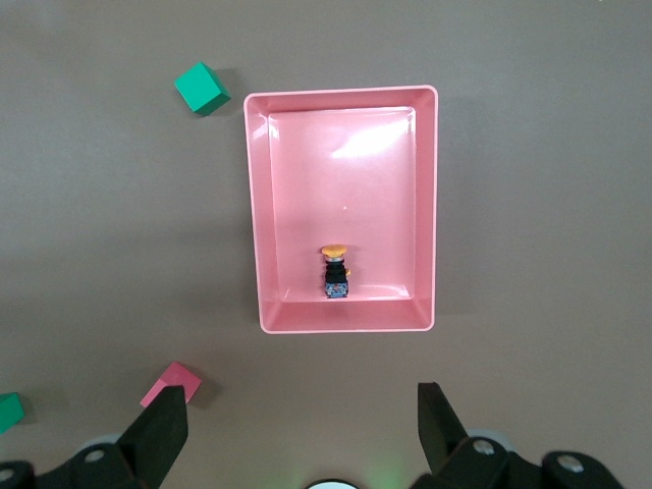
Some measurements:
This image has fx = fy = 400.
[request] In this frame, does nudging the button right put more distance between it and the gripper? Answer yes or no.
[reply] Yes.
[request] Does the tray at x=341, y=94 lie within 320 mm of the gripper's fingertips in a direct line? Answer yes or no.
[reply] No.
[request] Moving forward 1000 mm, would the gripper's fingertips go farther than the button? Answer yes or no.
[reply] Yes.
